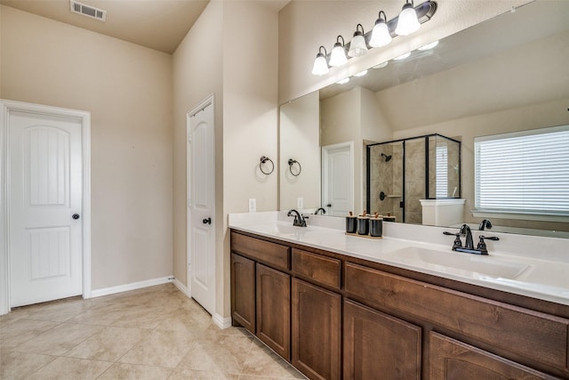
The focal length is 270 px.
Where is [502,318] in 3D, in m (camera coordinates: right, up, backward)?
(0.70, -0.41, -0.88)

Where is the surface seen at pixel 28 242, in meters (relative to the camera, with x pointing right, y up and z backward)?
(-2.67, -0.55, -2.86)

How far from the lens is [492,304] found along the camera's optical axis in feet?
2.97

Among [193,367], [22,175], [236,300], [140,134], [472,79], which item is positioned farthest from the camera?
[140,134]

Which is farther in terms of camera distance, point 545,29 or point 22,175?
point 22,175

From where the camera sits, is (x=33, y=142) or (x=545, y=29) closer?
(x=545, y=29)

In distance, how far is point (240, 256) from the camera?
2.30m

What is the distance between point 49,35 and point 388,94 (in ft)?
11.5

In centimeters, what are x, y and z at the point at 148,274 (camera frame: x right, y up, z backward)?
(-172, -107, -348)

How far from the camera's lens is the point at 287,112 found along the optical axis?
8.79ft

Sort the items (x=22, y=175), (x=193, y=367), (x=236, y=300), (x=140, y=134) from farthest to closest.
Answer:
(x=140, y=134), (x=22, y=175), (x=236, y=300), (x=193, y=367)

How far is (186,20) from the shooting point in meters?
2.92

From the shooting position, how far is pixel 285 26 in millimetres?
2674

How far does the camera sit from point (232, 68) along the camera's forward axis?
2463 mm

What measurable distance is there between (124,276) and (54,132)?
1795 millimetres

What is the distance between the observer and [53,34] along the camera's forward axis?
115 inches

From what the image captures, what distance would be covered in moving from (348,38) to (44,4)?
2.95 m

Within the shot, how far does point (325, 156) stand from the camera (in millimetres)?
2334

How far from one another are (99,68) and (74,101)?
48cm

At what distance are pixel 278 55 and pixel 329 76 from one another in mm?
806

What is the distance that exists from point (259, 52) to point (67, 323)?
121 inches

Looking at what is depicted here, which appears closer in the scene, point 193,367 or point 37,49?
point 193,367

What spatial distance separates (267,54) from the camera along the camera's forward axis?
8.86 ft
